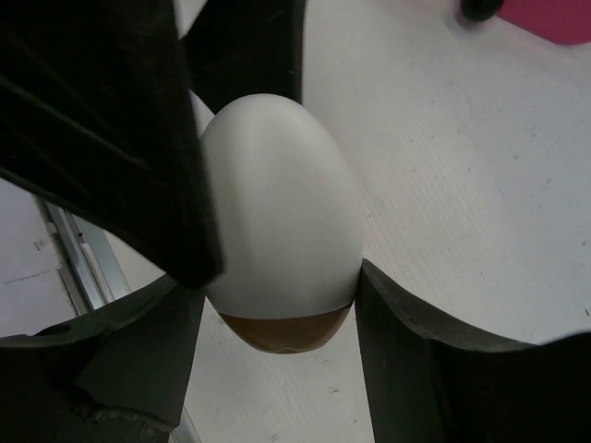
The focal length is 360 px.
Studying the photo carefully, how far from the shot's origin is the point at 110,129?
76 mm

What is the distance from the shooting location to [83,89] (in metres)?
0.07

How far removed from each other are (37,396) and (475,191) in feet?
0.95

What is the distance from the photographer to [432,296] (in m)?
0.27

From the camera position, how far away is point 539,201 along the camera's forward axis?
0.28 metres

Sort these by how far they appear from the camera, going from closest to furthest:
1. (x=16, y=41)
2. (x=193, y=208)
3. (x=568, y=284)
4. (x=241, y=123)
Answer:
(x=16, y=41), (x=193, y=208), (x=241, y=123), (x=568, y=284)

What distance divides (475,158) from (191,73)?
8.75 inches

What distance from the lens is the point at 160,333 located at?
3.82 inches

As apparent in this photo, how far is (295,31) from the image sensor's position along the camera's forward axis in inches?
5.38

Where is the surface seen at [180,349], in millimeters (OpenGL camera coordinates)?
(-36, -39, -114)

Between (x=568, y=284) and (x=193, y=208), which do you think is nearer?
(x=193, y=208)

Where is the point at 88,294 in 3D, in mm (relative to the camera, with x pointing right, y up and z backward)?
(-160, -52, -276)

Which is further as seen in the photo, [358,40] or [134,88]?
[358,40]

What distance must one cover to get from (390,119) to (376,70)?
0.138ft

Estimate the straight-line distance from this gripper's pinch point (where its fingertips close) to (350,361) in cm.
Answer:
15.1

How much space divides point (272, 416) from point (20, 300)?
8.33 inches

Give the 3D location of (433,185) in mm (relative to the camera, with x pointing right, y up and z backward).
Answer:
(106, 32, -278)

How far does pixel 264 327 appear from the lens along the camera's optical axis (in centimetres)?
13.3

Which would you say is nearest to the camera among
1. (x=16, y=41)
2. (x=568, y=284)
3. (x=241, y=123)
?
(x=16, y=41)

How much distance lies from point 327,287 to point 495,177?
0.22m

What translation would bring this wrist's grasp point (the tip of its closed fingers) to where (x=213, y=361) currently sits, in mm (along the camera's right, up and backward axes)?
(-55, -84, -119)

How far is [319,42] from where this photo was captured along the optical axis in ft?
0.96

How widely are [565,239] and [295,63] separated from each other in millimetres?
254

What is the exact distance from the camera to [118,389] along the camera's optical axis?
0.07m

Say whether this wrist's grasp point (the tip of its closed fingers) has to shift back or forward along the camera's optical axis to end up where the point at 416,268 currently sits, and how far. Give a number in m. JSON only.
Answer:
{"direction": "forward", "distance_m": 0.123}

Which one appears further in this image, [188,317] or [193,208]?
[188,317]

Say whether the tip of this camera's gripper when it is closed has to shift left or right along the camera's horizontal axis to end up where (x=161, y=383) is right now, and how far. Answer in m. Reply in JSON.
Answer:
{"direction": "left", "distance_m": 0.030}
